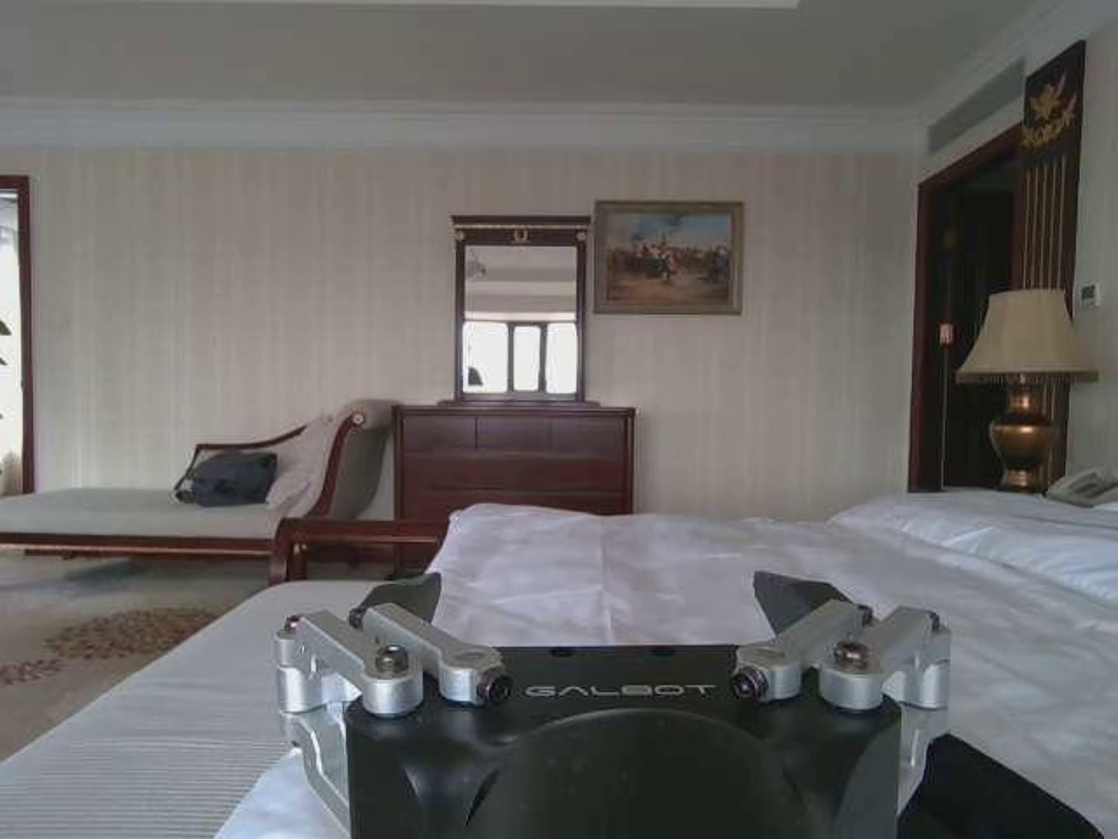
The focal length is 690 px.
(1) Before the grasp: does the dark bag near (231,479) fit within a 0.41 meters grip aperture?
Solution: yes
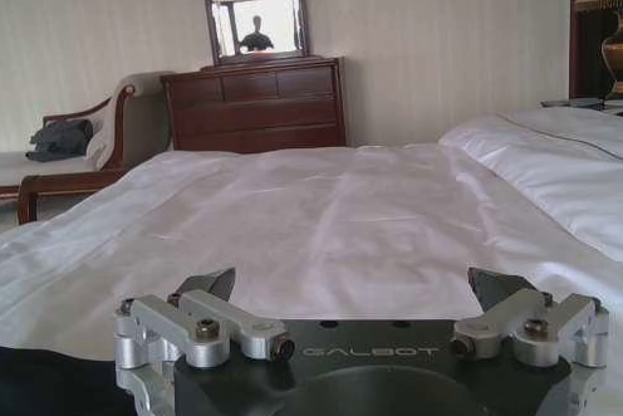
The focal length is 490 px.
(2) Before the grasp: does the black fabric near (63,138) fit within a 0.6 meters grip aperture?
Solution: yes
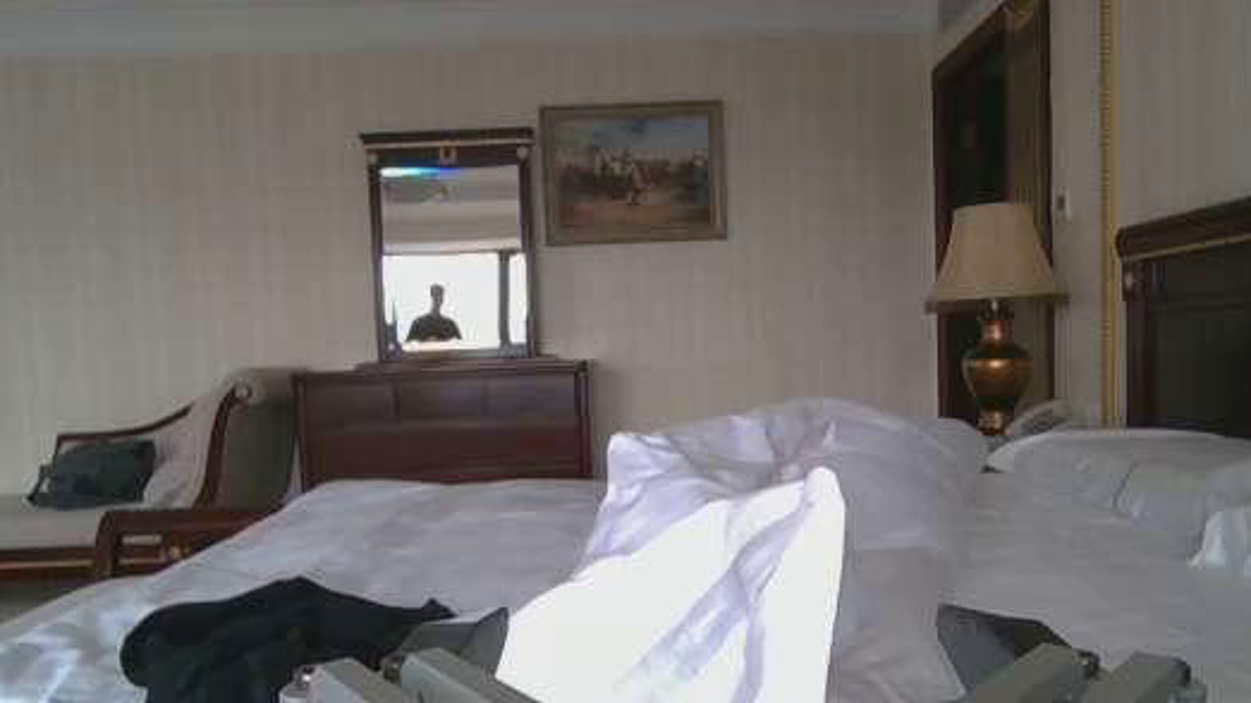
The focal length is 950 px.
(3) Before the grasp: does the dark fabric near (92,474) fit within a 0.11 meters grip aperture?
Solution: no
